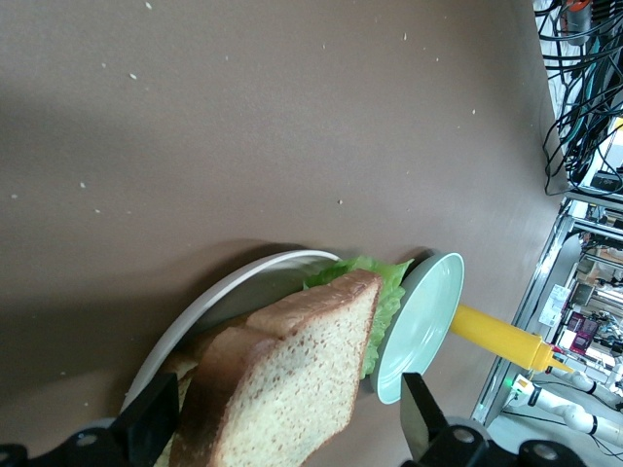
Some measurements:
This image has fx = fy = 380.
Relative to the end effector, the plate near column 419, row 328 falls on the right.
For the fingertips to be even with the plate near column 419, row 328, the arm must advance 35.1 cm.
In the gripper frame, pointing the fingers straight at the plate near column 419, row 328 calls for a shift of 15.4 cm to the right and 9.4 cm down.
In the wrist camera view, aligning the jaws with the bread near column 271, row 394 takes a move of 0.9 cm to the left and 0.9 cm down.
